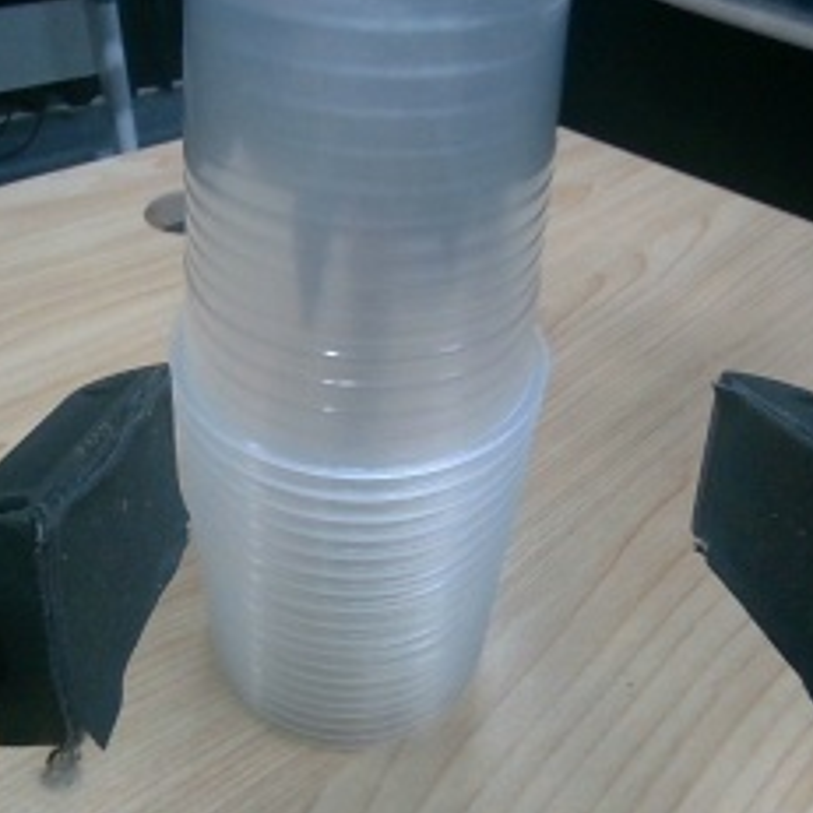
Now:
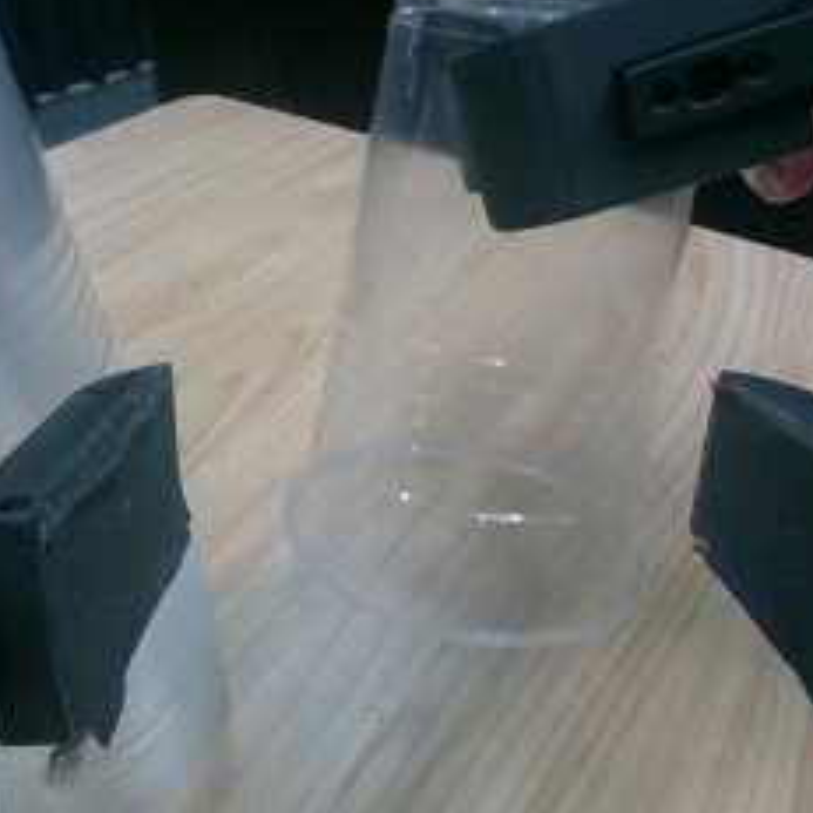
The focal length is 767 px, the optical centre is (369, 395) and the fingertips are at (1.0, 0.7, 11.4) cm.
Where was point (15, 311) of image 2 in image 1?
[502, 222]
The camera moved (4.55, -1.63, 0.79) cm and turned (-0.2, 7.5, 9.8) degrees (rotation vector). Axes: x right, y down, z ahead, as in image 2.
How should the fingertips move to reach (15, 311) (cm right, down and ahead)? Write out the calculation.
Same point in image 1: (502, 222)
Lens distortion: small
Without the rotation = (502, 222) rotated by (0.2, -7.5, -9.8) degrees = (370, 210)
Disparity in x = 370 - 15 = 355 px
Pixels from centre = 370 - 369 = 1 px
Depth = (focal length * move right - pixels from centre * move ahead) / disparity = (767 * 4.55 - 1 * 0.79) / 355 = (3489.85 - 0.79) / 355 = 3489.06 / 355 = 9.8 cm
Right of the camera = (x - centre x) * depth / focal length = (15 - 369) * 9.8 / 767 = -4.5 cm
Down from the camera = (y - centre y) * depth / focal length = (311 - 395) * 9.8 / 767 = -1.1 cm
From the fingertips = (right, down, depth) - fingertips = (-4.5, -1.1, 9.8) - (1.0, 0.7, 11.4) = (-5.5, -1.8, -1.6) cm
Would the fingertips close on that exact spot? no
